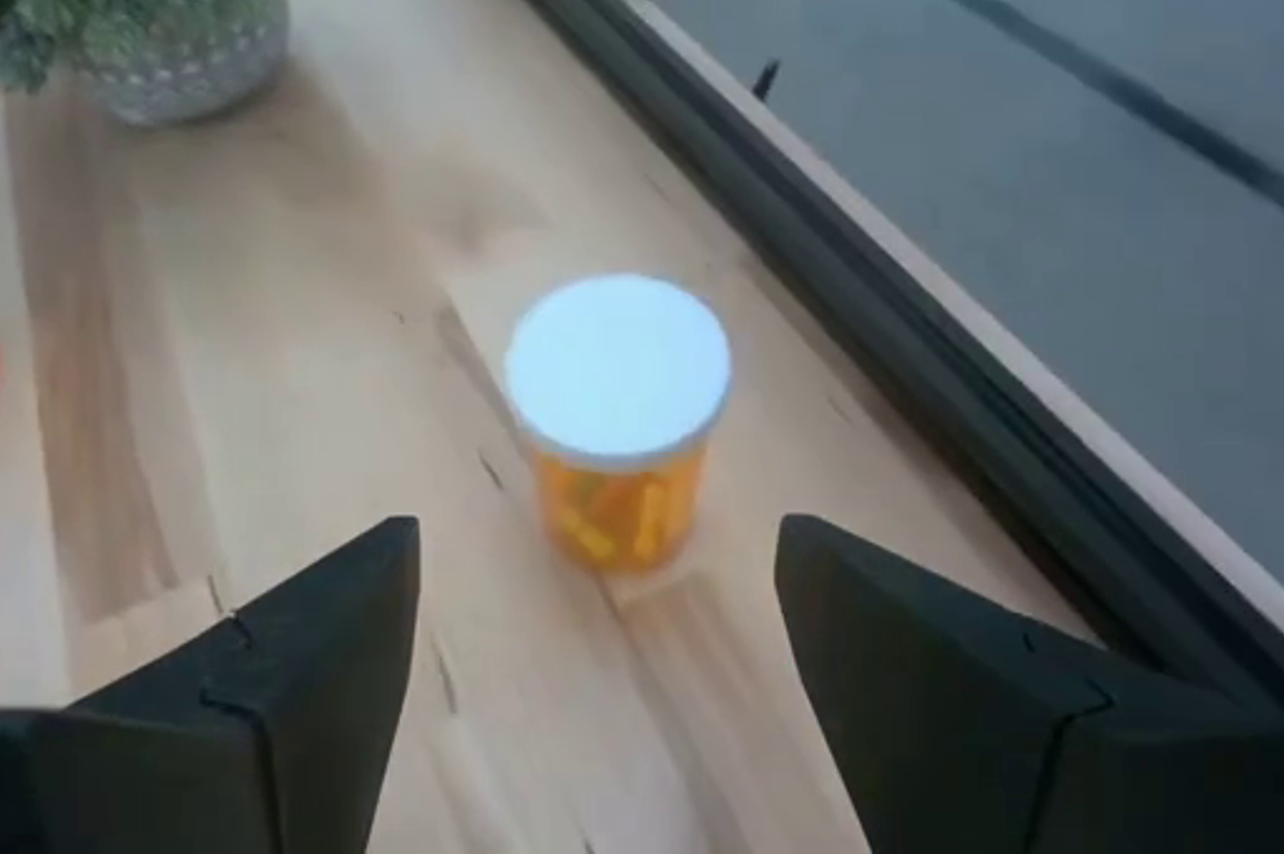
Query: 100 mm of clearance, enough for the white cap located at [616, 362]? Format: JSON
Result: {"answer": true}
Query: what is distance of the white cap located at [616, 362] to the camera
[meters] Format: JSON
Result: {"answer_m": 0.162}
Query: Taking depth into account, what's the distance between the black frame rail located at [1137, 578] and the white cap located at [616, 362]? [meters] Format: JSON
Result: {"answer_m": 0.129}
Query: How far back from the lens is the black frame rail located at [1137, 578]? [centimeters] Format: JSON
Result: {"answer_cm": 18.0}
